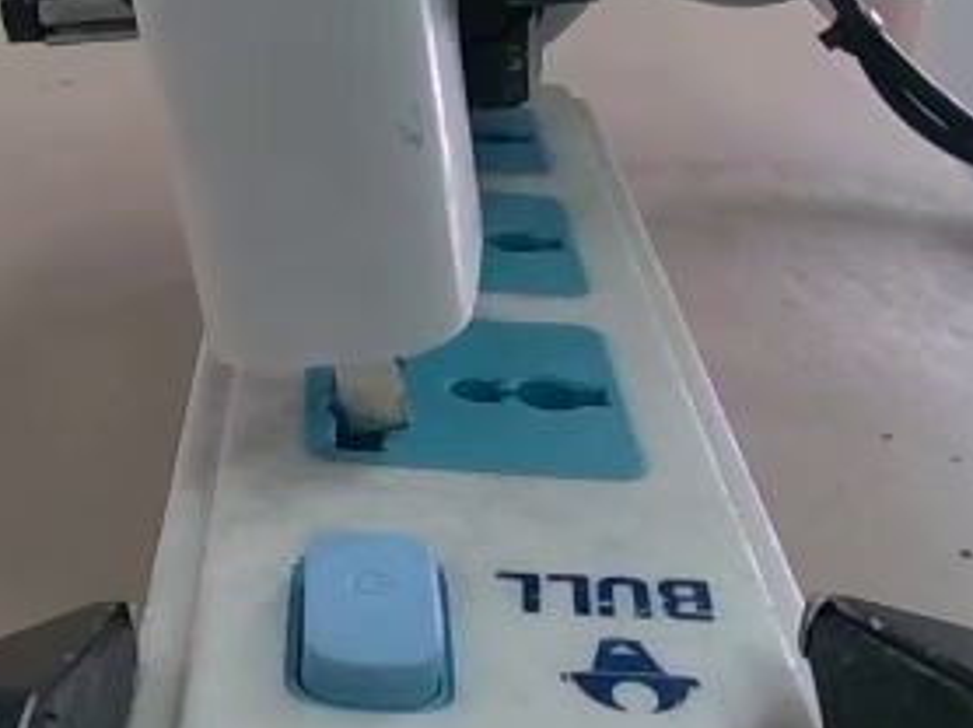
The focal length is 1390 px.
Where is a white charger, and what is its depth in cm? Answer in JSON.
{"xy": [281, 40], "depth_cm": 9.4}
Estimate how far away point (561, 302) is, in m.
0.162
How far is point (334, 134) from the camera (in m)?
0.099
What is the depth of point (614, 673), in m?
0.106
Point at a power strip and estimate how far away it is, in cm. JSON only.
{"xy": [446, 705], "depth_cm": 10.5}
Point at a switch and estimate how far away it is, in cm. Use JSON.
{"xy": [369, 628], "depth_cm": 10.8}
